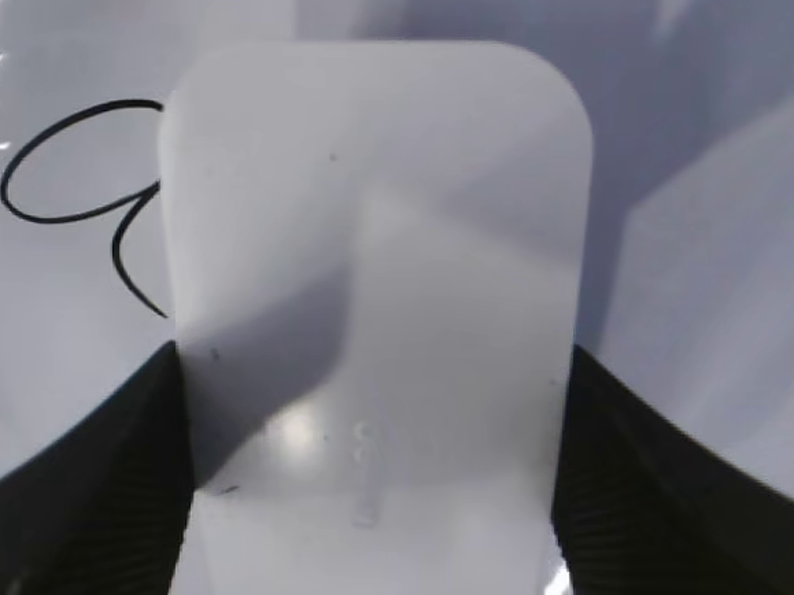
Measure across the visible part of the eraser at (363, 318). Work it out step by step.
True size ≈ 6.3 cm
Edges: (174, 318), (573, 318)
Apparent size = 573 - 174 = 399 px
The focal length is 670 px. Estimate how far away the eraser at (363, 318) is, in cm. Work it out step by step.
Distance = focal length · true size / apparent size = 670 · 6.3 / 399 = 10.6 cm
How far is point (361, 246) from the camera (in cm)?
10.3
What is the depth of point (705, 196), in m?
0.16
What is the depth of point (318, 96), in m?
0.10
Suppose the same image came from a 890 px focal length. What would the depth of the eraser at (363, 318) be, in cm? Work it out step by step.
Distance = focal length · true size / apparent size = 890 · 6.3 / 399 = 14.1 cm
